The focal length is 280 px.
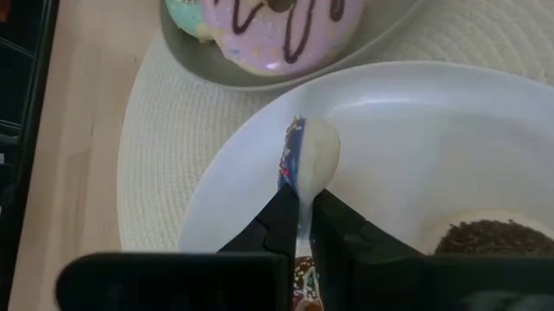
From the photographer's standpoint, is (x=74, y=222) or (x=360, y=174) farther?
(x=74, y=222)

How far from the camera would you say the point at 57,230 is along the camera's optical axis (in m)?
0.237

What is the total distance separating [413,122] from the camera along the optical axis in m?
0.127

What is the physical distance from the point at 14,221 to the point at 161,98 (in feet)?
0.631

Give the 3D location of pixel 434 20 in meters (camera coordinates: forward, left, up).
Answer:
(0.140, -0.079, 0.067)

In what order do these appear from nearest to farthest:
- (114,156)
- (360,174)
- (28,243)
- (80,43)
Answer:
(360,174)
(114,156)
(28,243)
(80,43)

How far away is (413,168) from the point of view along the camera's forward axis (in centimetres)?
12.6

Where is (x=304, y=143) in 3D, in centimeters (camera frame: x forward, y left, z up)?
(9.8, -1.0, 0.3)

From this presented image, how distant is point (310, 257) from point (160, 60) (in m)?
0.191

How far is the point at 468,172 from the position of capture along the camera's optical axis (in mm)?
116

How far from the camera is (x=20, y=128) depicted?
0.291 m

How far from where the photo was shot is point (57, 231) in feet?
0.775

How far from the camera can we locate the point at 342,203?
8.7 cm

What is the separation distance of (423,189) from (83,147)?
0.266 meters

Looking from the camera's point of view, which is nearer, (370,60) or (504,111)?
(504,111)

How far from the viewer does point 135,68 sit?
0.788 feet

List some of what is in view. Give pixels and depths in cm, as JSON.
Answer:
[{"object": "purple mini donut", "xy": [301, 155], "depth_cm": 9.7}, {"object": "pale underside", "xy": [312, 177], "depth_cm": 9.5}, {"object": "white plate", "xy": [407, 138], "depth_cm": 12.8}, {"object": "pink donut", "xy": [277, 27], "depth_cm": 13.5}, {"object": "brown sprinkled mini", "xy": [486, 238], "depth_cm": 9.5}]
